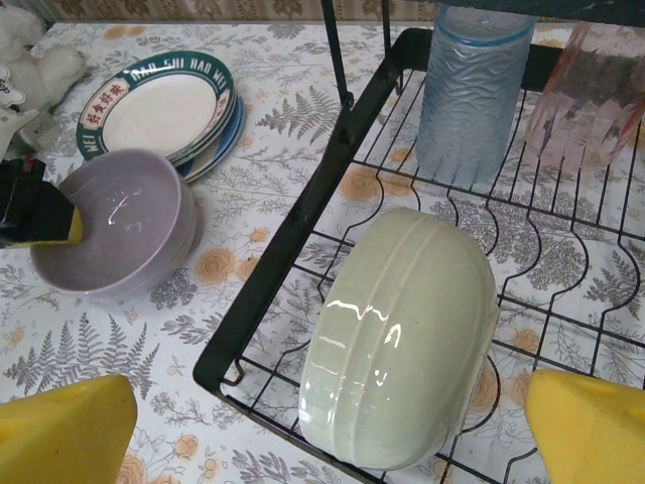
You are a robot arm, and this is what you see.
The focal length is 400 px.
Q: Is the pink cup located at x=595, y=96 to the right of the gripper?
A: Yes
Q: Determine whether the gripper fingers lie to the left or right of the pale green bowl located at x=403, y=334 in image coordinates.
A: left
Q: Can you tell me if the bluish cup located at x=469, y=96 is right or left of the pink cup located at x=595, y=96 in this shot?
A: left
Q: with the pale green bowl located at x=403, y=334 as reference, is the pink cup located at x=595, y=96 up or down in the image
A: up
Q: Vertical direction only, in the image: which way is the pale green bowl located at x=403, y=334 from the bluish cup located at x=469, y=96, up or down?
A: down
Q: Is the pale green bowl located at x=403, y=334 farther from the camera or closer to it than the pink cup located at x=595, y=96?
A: closer
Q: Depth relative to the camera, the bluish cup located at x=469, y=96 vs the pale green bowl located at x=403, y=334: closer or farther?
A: farther
